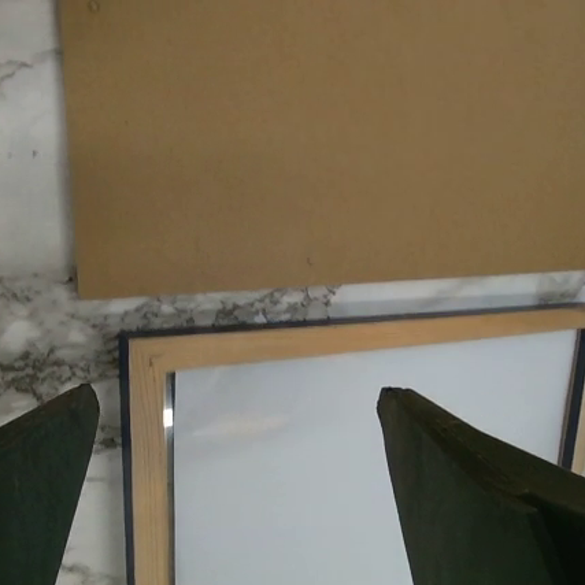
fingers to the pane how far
approximately 20.1 centimeters
